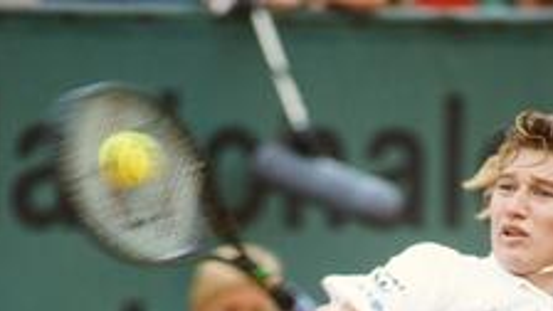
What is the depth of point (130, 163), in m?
9.65
